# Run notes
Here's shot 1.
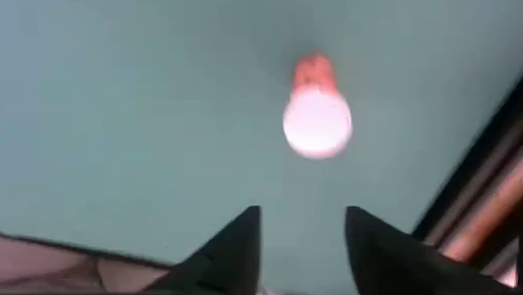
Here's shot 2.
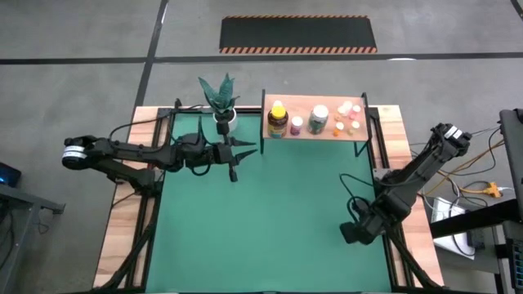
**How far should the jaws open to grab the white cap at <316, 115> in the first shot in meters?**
0.025 m

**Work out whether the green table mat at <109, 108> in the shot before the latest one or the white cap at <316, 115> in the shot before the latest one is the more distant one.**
The green table mat

